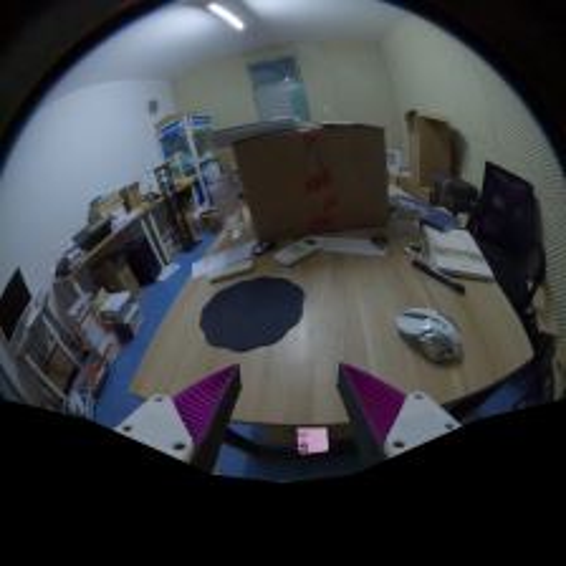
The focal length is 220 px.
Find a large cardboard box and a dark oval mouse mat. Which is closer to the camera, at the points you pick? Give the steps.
Large cardboard box: pixel (314, 180), depth: about 54.0 cm
Dark oval mouse mat: pixel (251, 314), depth: about 42.6 cm
Depths: 42.6 < 54.0
Answer: dark oval mouse mat
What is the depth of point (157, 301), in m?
1.770
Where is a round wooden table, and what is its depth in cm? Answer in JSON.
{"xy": [329, 317], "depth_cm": 38.5}
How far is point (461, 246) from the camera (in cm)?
44.4
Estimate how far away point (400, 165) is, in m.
2.632
